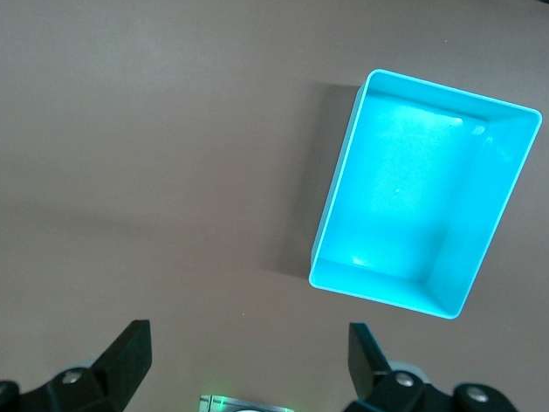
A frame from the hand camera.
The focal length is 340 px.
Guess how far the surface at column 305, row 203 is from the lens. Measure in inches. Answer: Estimated at 23.0 in.
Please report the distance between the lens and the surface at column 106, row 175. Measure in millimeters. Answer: 584 mm.
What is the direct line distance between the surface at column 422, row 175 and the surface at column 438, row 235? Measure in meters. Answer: Estimated: 0.112 m.
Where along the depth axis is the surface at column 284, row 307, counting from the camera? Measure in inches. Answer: It's 24.8 in away.
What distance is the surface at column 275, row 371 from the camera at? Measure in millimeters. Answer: The depth is 663 mm.
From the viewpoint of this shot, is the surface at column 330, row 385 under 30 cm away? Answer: No.
